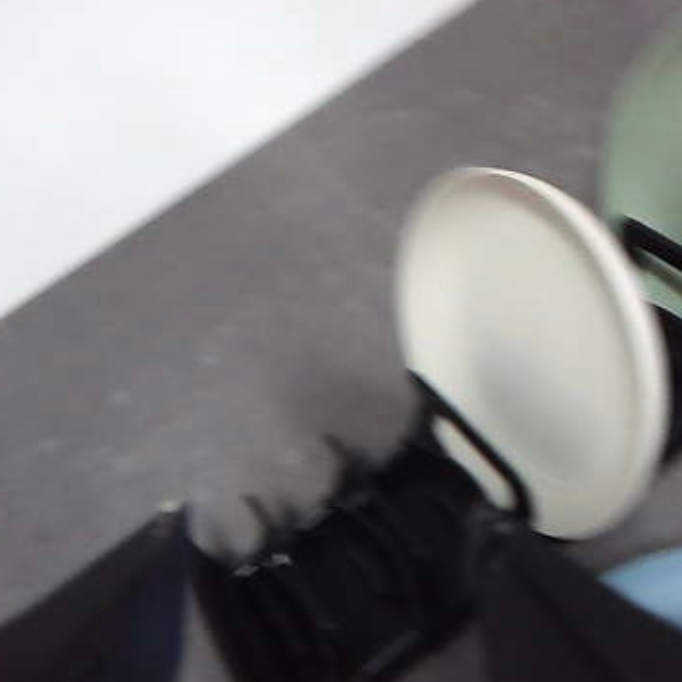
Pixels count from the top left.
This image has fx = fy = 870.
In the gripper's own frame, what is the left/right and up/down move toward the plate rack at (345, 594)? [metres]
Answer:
right by 0.009 m; down by 0.237 m
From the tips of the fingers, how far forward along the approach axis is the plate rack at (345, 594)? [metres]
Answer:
approx. 0.312 m
